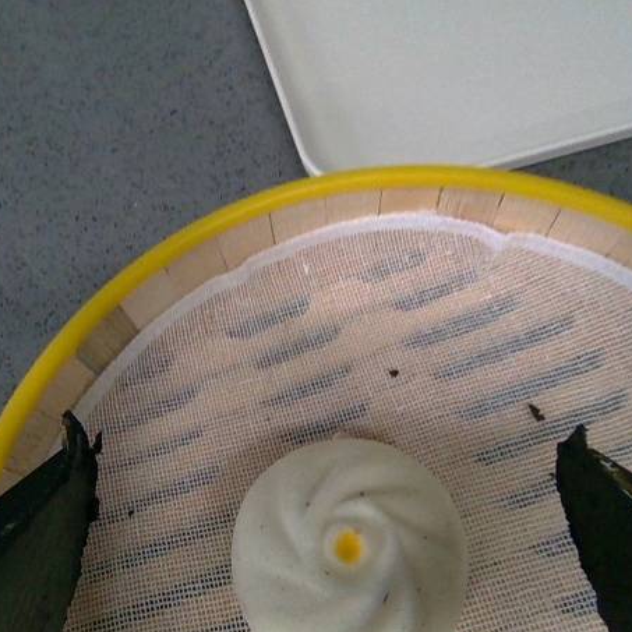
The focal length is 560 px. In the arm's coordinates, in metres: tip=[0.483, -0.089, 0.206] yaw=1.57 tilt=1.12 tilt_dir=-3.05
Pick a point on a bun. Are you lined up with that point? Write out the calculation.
Bun: pixel (350, 561)
Where the gripper would land if lowered straight down: (335, 495)
Error right in the picture ≈ 0.002 m
Error up in the picture ≈ -0.015 m
Picture right, in the arm's axes = (cos(yaw), sin(yaw)) = (cos(1.57), sin(1.57)) = (0.001, 1.000)
Picture up, in the arm's axes = (-sin(yaw), cos(yaw)) = (-1.000, 0.001)
Move = error right * picture right + error up * picture up = 0.002 * (0.001, 1.000) + (-0.015) * (-1.000, 0.001) = (0.015, 0.002) m
Target = tip + move = (0.483, -0.089) + (0.015, 0.002) = (0.498, -0.087) m
Distance to move = sqrt(0.015^2 + 0.002^2) = 0.015 m
Lined up (within 0.02 m)? 0.015 < 0.02, so yes
